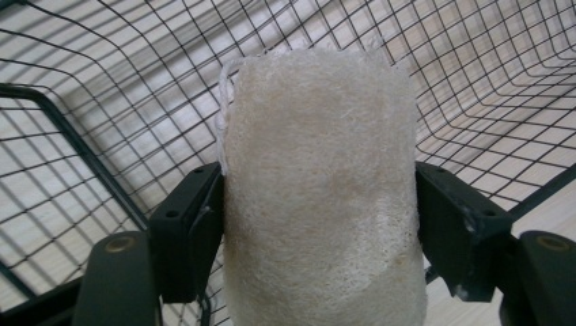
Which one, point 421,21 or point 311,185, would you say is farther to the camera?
point 421,21

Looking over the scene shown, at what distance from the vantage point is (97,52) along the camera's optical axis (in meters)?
0.147

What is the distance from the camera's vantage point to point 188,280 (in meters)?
0.067

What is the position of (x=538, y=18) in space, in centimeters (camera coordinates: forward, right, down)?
(19.1, 16.3, -9.4)

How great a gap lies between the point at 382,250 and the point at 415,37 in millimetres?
150

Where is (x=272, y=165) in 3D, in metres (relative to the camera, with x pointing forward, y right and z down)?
(0.079, -0.004, 0.000)

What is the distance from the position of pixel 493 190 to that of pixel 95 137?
0.255 metres

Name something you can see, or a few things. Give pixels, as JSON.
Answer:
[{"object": "basket mesh", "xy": [82, 136]}]

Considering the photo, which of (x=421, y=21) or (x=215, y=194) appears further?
(x=421, y=21)

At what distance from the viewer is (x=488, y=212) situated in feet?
0.219

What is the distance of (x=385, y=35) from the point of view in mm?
174

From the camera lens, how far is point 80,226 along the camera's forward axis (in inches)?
6.33

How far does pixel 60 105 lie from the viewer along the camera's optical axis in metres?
0.147

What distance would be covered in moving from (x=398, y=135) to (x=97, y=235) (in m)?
0.167

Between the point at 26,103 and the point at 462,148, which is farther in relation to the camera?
the point at 462,148

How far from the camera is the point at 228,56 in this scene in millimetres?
160

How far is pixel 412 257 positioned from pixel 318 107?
0.049m

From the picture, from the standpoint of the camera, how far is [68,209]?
158 mm
